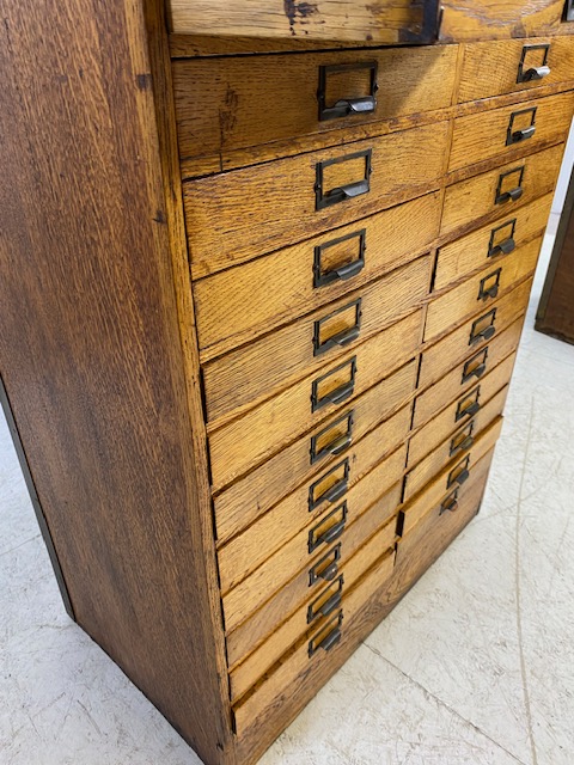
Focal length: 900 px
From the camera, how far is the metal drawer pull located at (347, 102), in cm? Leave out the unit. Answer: 88.5
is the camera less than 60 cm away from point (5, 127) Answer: no
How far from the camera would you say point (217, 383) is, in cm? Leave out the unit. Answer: 90.3
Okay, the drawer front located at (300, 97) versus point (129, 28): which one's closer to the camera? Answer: point (129, 28)
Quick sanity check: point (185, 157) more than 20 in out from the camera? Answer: yes
